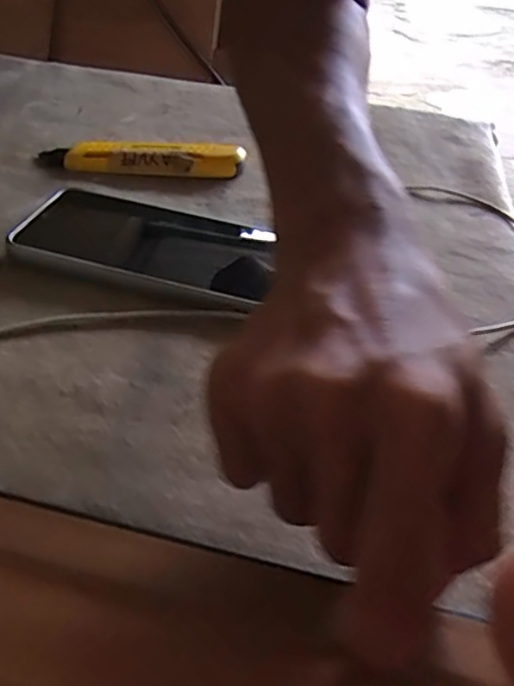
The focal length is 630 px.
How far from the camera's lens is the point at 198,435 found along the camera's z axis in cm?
25.9

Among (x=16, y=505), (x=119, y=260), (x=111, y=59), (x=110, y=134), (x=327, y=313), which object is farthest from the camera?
(x=111, y=59)

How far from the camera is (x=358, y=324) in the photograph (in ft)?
0.58

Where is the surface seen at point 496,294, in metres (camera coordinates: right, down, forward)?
(0.134, -0.028, 0.354)

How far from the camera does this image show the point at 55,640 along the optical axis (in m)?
0.18

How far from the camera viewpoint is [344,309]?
0.18 meters

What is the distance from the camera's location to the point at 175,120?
0.52m

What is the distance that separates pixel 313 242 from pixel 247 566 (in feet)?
0.34

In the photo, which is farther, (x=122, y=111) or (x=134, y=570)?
(x=122, y=111)

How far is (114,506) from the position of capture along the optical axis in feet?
0.76

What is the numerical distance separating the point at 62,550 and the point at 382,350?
11.4 cm

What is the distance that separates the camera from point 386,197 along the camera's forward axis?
0.724 feet

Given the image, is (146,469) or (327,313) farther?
(146,469)

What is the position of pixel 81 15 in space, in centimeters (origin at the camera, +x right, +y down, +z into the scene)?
(-35.2, -65.5, 117.2)

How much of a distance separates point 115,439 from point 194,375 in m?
0.05

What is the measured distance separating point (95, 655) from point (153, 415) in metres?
0.10

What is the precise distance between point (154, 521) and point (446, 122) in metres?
0.45

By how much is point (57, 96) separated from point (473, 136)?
0.36 meters

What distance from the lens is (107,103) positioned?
526 millimetres

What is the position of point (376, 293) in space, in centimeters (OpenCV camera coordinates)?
(3.6, -1.5, 18.8)

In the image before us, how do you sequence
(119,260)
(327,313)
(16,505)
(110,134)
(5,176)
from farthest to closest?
(119,260)
(110,134)
(5,176)
(16,505)
(327,313)

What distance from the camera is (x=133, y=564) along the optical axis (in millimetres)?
198

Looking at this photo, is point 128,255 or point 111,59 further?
point 111,59
